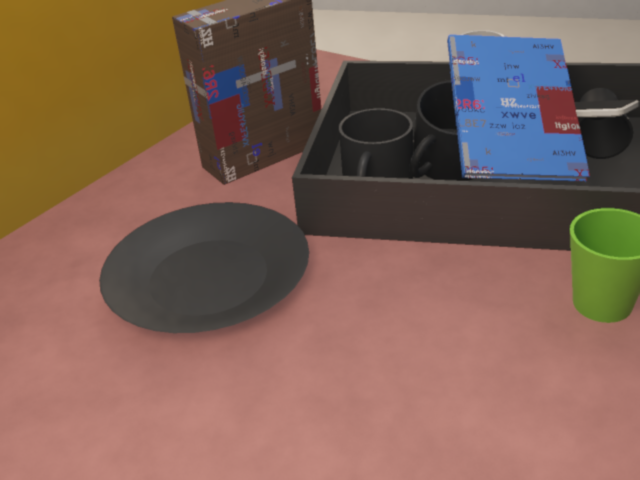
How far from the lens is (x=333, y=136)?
96.6 centimetres

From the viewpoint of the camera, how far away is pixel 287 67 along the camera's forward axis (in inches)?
36.12

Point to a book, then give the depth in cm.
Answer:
[515,109], 83.4 cm

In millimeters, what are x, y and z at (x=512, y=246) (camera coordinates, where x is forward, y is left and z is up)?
(796, -201, -7)

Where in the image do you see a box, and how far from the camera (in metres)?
(249, 82), 0.896 metres

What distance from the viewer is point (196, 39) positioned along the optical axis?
832mm

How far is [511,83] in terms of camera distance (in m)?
0.852

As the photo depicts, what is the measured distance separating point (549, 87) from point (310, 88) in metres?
0.288

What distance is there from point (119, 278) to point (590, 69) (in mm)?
633

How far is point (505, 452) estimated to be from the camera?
592 mm

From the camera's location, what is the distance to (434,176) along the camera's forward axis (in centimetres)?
88.6

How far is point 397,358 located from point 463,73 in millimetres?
353

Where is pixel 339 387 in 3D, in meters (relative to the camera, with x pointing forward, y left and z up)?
(0.660, -0.017, -0.128)

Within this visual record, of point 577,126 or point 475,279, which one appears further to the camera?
point 577,126

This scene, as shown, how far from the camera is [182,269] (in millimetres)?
806

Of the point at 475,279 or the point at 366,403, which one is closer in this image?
the point at 366,403

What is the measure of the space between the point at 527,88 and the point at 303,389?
431mm

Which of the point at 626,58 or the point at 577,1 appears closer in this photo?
the point at 626,58

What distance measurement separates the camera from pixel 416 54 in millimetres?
2884
